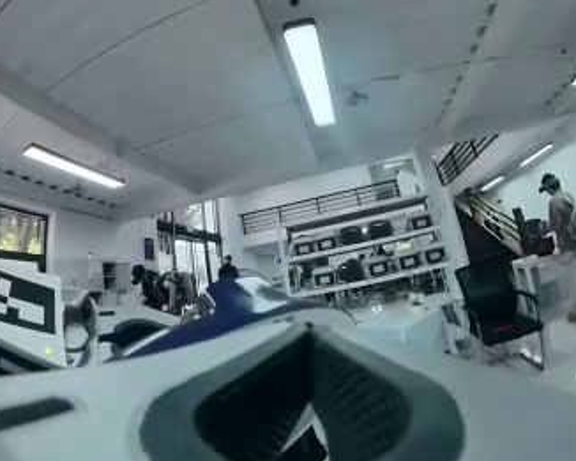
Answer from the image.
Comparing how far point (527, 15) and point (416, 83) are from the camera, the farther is point (416, 83).
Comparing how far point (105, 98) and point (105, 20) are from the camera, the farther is point (105, 98).
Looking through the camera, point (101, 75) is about 5.4 feet away.
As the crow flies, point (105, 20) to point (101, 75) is 1.8 feet.
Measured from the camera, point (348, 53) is 6.1 feet away.
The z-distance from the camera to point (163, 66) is 5.7 feet.
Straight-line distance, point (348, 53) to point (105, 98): 7.0 feet.
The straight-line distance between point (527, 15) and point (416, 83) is 4.2 feet.
